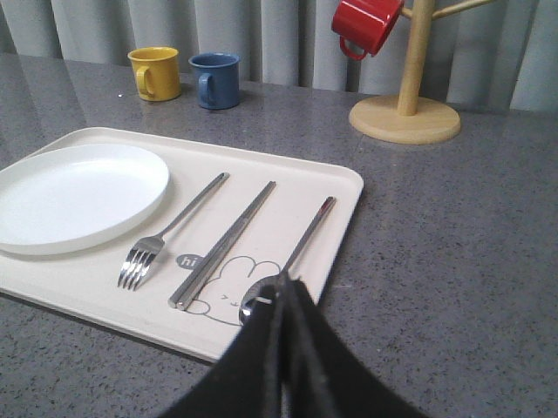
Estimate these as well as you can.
depth from camera for the point at (486, 401)
257mm
Along the camera's depth axis, how much farther is the point at (295, 202) than the point at (30, 310)?
113mm
From the camera, how far is the point at (105, 286)?
338mm
What's the z-distance of the point at (383, 353) from the camera?
285mm
